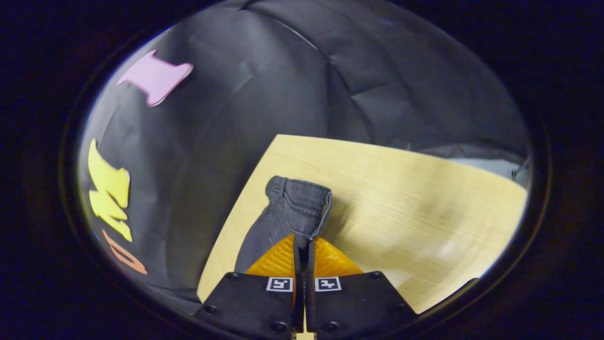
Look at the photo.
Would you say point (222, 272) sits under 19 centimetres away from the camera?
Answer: No
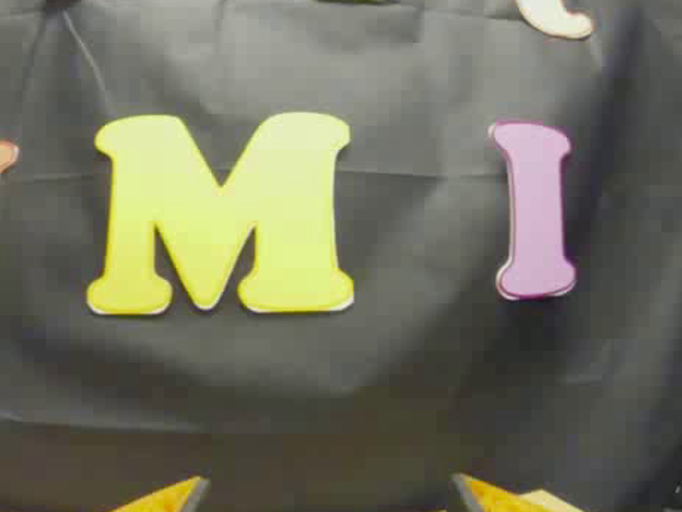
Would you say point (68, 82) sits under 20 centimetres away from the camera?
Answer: No
